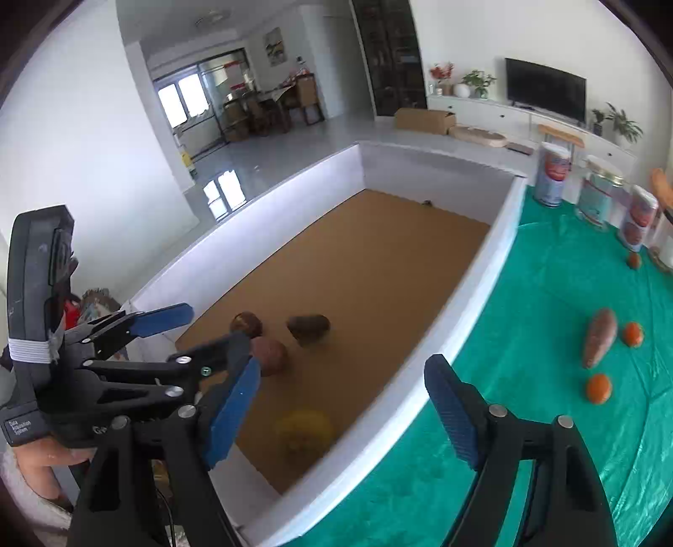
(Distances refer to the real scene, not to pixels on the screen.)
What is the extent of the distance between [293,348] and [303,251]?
156 millimetres

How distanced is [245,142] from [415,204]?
178.40 inches

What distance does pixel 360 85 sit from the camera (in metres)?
3.526

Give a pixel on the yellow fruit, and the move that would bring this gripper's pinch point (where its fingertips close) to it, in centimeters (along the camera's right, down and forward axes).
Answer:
[304,428], offset (-2.9, 7.4, 5.4)

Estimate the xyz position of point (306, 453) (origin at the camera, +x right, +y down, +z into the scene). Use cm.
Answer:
(-2.8, 13.8, 18.5)

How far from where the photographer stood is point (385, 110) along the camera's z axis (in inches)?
106.84

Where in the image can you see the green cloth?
(527, 378)

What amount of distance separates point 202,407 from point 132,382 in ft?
0.158

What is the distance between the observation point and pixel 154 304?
27.6 centimetres

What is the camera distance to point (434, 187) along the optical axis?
0.367 metres

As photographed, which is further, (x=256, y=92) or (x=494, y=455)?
(x=256, y=92)

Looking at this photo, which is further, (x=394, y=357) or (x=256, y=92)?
(x=256, y=92)

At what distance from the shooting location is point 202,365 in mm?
113

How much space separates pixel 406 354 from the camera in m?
0.232

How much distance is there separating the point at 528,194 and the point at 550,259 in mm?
192

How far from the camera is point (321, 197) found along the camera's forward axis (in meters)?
0.423

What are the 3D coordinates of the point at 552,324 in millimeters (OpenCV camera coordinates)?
(234, 39, 213)

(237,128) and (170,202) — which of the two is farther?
(237,128)

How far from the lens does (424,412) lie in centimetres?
19.5

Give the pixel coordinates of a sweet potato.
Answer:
[599,343]
